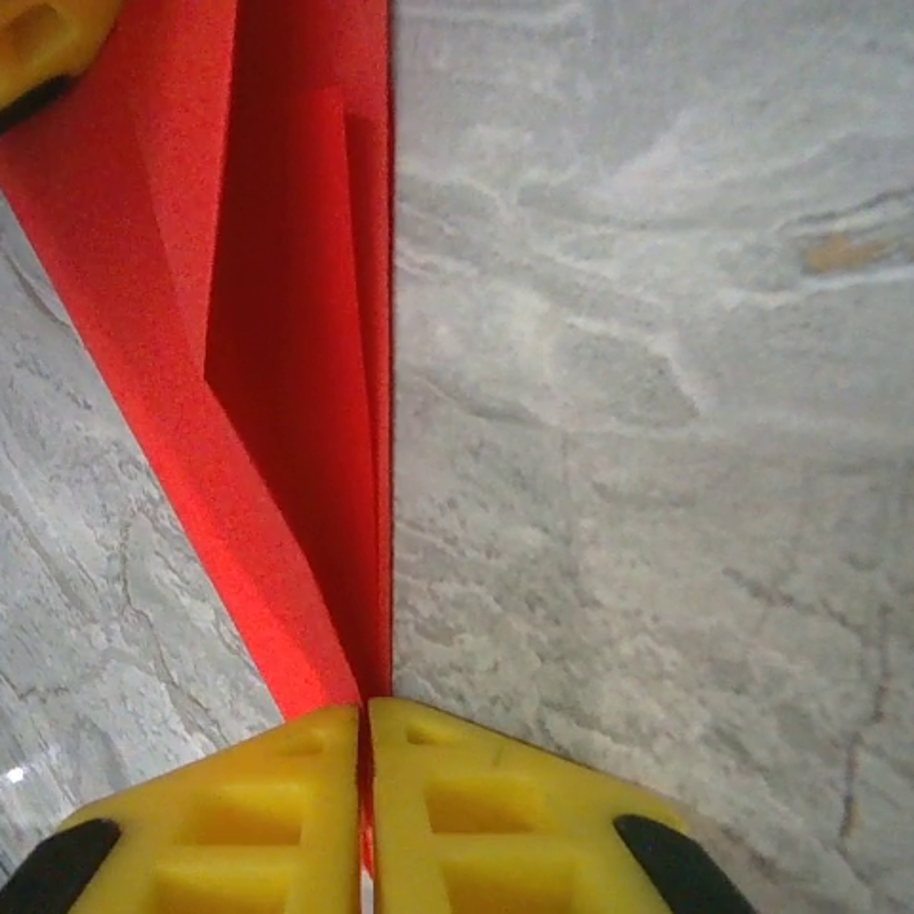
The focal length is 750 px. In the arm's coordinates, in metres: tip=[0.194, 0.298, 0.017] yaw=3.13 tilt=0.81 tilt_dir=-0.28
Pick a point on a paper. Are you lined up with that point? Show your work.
Paper: at (292, 343)
Spot straight below the gripper: (384, 729)
Error right in the image ≈ -0.012 m
Error up in the image ≈ 0.049 m
Image right, in the arm's axes = (cos(yaw), sin(yaw)) = (cos(3.13), sin(3.13)) = (-1.000, 0.012)
Image up, in the arm's axes = (-sin(yaw), cos(yaw)) = (-0.012, -1.000)
Move = error right × image right + error up × image up = -0.012 × (-1.000, 0.012) + 0.049 × (-0.012, -1.000) = (0.011, -0.049) m
Target = tip + move = (0.194, 0.298) + (0.011, -0.049) = (0.205, 0.249) m
Length of the move = √(0.011² + (-0.049)²) = 0.050 m
Lined up (within 0.02 m)? 0.050 ≥ 0.02, so no
